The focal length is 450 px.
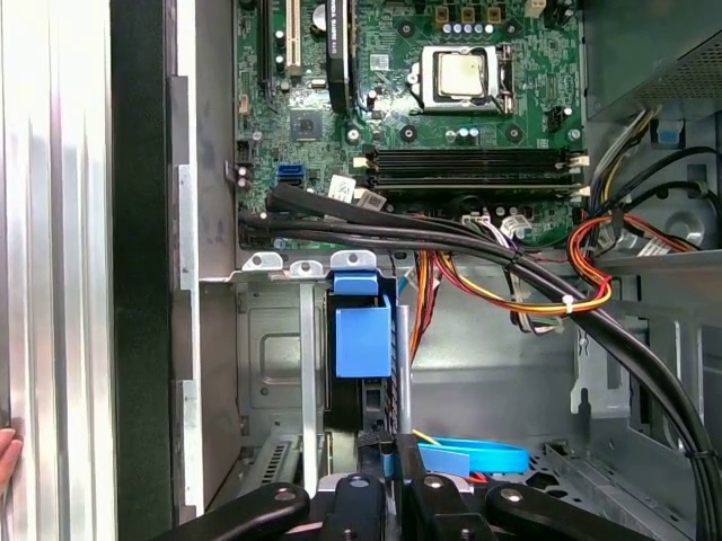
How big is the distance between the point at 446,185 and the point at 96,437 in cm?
30.7

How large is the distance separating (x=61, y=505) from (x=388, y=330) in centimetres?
30.9

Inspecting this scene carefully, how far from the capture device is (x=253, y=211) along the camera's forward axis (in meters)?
0.305

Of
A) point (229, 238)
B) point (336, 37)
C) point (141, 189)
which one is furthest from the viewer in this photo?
point (229, 238)

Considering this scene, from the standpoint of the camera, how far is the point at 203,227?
0.232m

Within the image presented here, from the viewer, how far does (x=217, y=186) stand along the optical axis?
0.262 metres

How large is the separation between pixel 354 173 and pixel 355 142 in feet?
0.072

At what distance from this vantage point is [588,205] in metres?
0.310

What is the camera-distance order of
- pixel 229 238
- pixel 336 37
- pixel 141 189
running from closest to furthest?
pixel 141 189, pixel 336 37, pixel 229 238

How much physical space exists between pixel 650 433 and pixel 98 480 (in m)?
0.401

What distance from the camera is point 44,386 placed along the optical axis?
0.318m

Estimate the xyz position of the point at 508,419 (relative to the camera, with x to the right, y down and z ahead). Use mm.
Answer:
(108, 106, 326)

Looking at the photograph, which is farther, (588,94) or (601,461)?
(588,94)

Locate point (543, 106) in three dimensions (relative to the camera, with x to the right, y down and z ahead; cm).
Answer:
(12.9, -12.1, 31.5)

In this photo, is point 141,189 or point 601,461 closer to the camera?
point 141,189

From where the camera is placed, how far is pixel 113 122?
150 mm

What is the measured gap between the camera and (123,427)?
0.486 feet

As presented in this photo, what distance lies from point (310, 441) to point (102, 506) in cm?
24.8

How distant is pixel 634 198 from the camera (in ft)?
1.059

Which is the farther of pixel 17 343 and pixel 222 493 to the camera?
pixel 17 343

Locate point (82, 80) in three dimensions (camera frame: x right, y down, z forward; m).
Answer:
(-0.203, -0.143, 0.322)

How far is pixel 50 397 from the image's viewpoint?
31.8 centimetres

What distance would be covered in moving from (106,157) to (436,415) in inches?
11.92
